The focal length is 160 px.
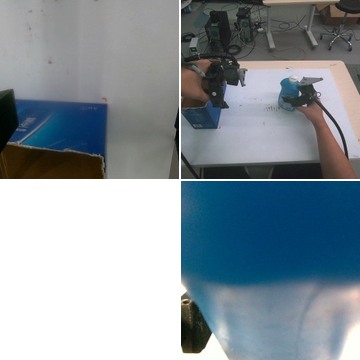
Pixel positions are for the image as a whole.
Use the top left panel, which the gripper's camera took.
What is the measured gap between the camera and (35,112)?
0.296 meters

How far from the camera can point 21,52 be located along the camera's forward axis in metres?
0.330

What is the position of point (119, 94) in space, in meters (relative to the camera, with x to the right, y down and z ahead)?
(0.060, 0.010, 0.332)

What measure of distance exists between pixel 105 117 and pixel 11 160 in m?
0.169

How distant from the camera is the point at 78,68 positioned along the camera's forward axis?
0.326 metres

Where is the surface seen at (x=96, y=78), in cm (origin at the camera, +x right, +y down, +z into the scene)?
(1.4, -2.3, 32.7)

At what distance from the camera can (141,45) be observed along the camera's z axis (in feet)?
0.984

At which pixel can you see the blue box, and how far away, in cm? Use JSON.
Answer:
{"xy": [63, 126], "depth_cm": 24.8}

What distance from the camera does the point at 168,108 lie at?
0.328 m

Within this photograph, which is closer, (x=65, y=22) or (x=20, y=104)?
(x=65, y=22)

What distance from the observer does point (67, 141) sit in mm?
210

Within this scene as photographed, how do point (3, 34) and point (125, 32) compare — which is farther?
point (3, 34)

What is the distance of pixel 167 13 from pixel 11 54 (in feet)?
1.007

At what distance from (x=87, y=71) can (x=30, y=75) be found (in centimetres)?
12.5

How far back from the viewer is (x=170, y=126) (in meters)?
0.339

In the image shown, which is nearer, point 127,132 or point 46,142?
point 46,142

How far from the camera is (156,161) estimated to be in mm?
366

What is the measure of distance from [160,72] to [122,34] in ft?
0.326
